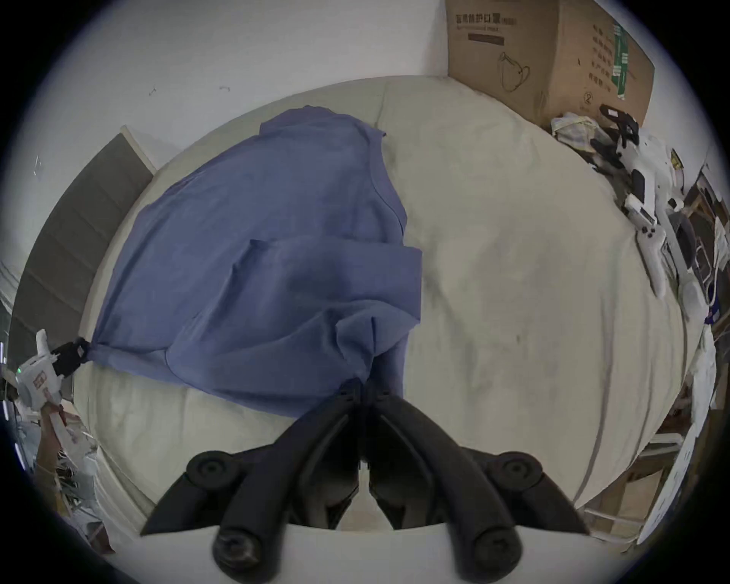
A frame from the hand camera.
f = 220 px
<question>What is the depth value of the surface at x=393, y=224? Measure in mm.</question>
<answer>roughly 179 millimeters</answer>
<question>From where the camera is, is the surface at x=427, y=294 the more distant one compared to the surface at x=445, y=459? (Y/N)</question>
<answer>Y</answer>
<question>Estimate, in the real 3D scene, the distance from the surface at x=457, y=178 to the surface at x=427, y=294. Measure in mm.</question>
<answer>roughly 153 millimeters</answer>
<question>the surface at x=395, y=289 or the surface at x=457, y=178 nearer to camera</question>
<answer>the surface at x=395, y=289</answer>
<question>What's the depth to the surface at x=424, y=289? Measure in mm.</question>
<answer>roughly 152 millimeters</answer>
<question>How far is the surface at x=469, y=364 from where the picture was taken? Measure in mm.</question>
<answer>roughly 125 millimeters</answer>
